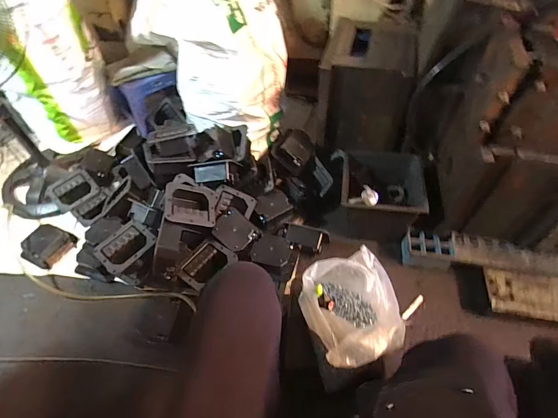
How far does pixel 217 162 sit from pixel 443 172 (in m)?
0.705

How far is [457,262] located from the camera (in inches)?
40.08

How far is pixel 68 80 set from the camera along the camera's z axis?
51.11 inches

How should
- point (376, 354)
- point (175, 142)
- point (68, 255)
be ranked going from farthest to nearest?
1. point (68, 255)
2. point (175, 142)
3. point (376, 354)

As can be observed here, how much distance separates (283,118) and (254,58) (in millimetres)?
395

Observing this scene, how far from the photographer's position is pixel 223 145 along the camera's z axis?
1.062 meters

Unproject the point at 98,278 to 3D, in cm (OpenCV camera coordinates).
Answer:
(-58.4, 22.6, 109.8)

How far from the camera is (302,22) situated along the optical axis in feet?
4.368

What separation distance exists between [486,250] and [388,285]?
1.927 ft

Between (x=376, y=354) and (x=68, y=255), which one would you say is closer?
(x=376, y=354)

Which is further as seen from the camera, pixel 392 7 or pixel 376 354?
pixel 392 7

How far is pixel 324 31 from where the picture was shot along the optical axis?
1303mm

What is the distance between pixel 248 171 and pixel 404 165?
1.660 ft

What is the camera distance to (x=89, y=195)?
1.240 meters

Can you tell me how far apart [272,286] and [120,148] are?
106.9cm

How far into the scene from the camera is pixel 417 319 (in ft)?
3.155

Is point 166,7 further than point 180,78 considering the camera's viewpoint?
No

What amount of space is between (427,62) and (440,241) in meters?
0.527

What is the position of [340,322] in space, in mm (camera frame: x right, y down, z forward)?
(106, 197, 587)

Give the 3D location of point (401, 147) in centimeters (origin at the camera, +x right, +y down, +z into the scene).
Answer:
(42.3, -21.1, 116.9)

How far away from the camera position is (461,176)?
0.917 meters

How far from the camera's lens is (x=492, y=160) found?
787 mm

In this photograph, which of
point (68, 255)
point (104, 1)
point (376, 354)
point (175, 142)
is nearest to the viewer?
point (376, 354)
